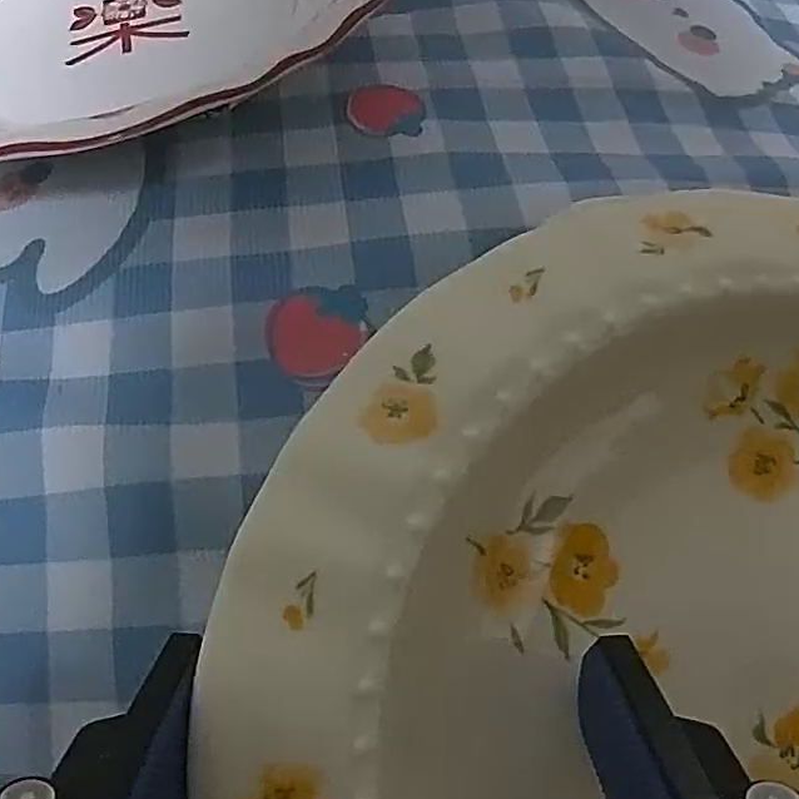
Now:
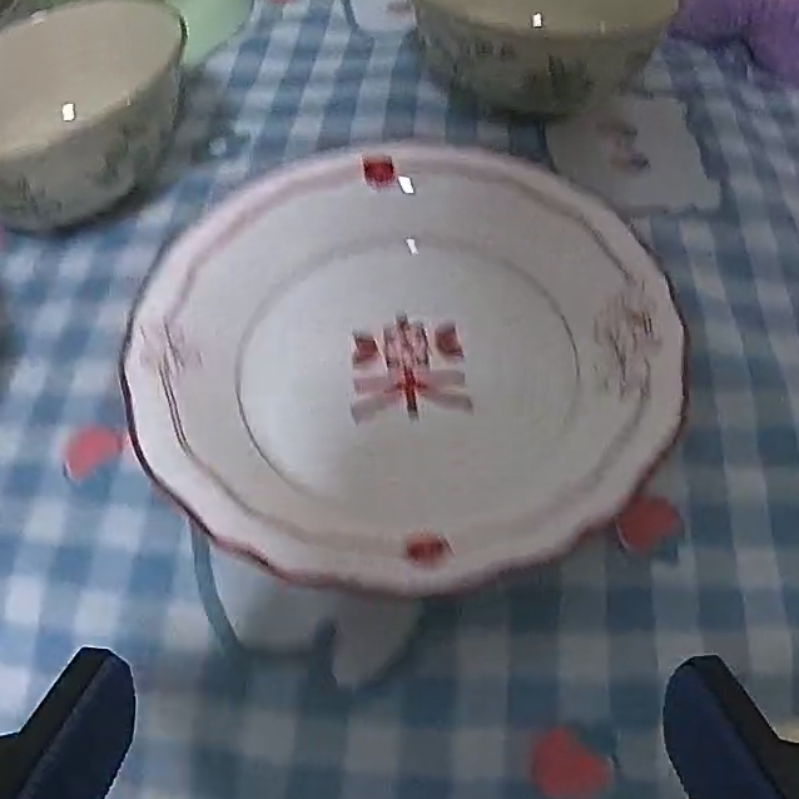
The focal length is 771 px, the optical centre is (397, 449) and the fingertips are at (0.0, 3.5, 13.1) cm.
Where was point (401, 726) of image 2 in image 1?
[113, 317]
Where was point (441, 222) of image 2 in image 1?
out of view
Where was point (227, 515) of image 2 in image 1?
out of view
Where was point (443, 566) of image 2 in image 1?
[131, 115]
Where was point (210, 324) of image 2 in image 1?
out of view
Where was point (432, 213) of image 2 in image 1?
out of view
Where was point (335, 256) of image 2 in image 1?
out of view
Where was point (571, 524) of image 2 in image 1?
[269, 61]
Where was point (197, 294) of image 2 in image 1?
out of view
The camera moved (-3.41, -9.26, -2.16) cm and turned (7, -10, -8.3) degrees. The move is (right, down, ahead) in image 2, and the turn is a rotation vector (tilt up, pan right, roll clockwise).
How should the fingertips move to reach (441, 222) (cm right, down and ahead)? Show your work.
Same point in image 1: out of view, so can't triangulate
Depth by eye ≈ 28.0 cm
Right of the camera ≈ 1.6 cm
Down from the camera ≈ -8.5 cm
Offset = (right, down, depth) − fingertips = (1.6, -8.5, 28.0) − (0.0, 3.5, 13.1) = (1.6, -12.0, 14.9) cm
Would closing now pinch that exact spot? no
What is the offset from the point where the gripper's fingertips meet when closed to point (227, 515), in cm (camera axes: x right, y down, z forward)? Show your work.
Same point in image 1: out of view, so can't triangulate
Depth by eye ≈ 20.4 cm
Right of the camera = (x − centre x) × depth ÷ focal length = (227 − 397) × 20.4 ÷ 771 = -4.5 cm
Down from the camera = (y − centre y) × depth ÷ focal length = (515 − 449) × 20.4 ÷ 771 = 1.7 cm
Offset = (right, down, depth) − fingertips = (-4.5, 1.7, 20.4) − (0.0, 3.5, 13.1) = (-4.5, -1.8, 7.3) cm
Would closing now pinch that exact spot? no
